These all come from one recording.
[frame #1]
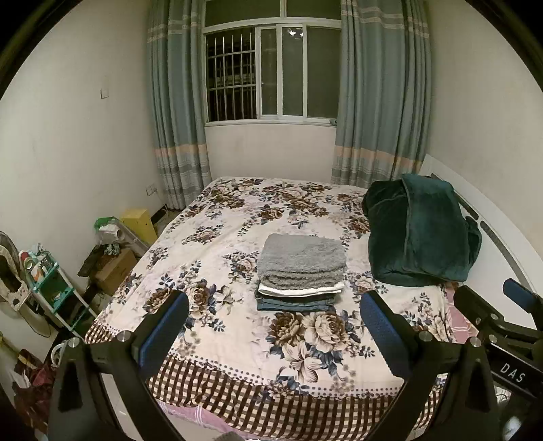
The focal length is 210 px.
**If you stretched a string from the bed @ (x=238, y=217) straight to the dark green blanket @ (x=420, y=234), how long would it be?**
1089 mm

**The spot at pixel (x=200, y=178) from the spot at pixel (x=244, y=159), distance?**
540 mm

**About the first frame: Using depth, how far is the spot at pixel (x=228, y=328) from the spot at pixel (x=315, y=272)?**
393 mm

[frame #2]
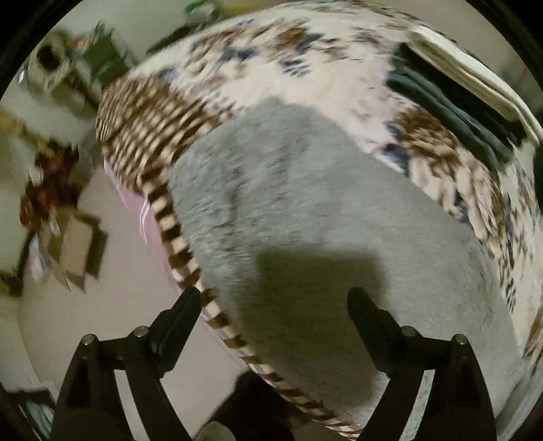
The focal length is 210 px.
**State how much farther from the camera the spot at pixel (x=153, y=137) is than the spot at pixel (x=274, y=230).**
79 mm

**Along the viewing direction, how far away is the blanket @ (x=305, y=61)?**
308 mm

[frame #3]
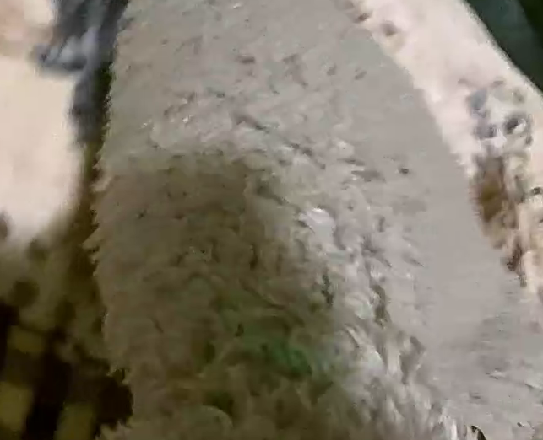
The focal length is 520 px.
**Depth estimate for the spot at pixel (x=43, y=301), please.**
206 mm

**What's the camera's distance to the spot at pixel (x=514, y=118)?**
605 mm

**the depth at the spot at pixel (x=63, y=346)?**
207 mm

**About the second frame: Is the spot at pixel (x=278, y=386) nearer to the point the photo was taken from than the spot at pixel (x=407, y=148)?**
yes

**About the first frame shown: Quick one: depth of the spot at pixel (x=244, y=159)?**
2100 mm

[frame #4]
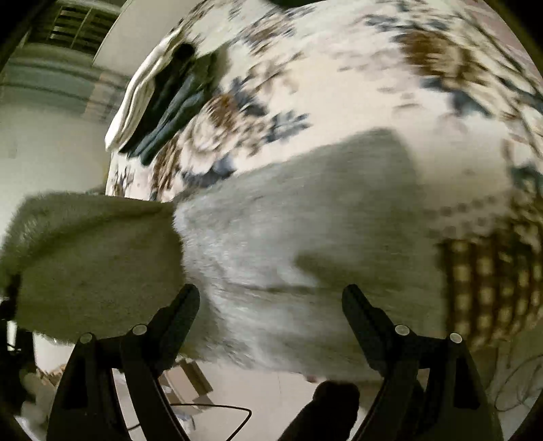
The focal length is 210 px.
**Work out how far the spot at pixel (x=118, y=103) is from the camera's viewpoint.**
1400 mm

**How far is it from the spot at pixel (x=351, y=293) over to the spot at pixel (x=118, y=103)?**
2430 mm

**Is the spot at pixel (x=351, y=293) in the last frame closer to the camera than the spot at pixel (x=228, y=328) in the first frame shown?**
yes

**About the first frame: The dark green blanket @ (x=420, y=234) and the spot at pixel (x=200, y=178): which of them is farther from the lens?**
the spot at pixel (x=200, y=178)

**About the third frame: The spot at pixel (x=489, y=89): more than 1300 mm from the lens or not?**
no

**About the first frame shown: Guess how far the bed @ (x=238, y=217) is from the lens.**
1352 mm

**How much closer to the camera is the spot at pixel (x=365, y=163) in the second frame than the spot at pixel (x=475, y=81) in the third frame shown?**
327 mm

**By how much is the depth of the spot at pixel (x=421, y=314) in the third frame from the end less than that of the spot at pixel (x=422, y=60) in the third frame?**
292 mm

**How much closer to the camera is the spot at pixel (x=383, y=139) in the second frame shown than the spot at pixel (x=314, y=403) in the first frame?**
230 mm

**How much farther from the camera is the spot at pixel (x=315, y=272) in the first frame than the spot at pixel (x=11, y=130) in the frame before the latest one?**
464 mm

